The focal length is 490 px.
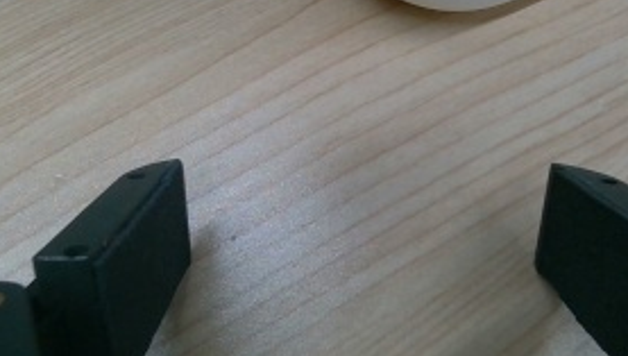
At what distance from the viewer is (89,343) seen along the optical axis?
66mm

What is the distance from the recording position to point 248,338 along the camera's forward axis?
0.098 m

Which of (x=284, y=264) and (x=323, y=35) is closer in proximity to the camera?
(x=284, y=264)

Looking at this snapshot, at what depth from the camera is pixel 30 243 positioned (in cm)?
10.6

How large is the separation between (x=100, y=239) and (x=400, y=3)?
0.108m

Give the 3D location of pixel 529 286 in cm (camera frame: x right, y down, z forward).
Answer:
(4.5, 2.3, 10.3)

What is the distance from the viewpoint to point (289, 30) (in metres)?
0.135

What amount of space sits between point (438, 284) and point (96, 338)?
6.7cm

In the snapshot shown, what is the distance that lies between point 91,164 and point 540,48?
4.71 inches

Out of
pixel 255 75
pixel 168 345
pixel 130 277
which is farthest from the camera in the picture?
pixel 255 75

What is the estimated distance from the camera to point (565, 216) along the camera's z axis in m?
0.081

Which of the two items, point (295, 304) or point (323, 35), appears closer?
point (295, 304)

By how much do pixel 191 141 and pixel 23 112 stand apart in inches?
1.71

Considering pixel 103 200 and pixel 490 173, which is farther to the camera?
pixel 490 173

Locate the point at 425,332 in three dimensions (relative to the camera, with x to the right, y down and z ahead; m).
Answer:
(0.022, 0.031, 0.099)

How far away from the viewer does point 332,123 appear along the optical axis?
0.121 metres

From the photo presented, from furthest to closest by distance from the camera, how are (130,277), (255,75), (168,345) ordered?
(255,75)
(168,345)
(130,277)

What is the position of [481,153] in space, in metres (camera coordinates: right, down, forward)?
(0.040, -0.006, 0.118)

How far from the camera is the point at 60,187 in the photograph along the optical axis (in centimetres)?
11.3

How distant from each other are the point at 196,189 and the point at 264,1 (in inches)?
2.39

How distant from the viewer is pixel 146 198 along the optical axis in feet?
0.259

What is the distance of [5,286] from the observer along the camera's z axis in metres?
0.063

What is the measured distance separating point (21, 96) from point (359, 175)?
0.287ft
